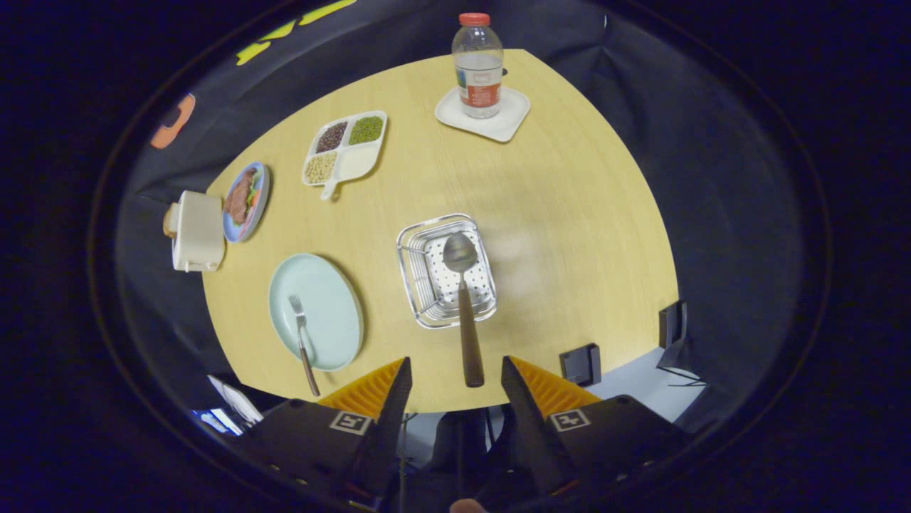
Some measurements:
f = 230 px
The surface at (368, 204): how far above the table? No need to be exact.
It's 0 centimeters up.

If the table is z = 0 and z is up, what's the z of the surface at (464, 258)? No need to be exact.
Its height is 2 centimeters.

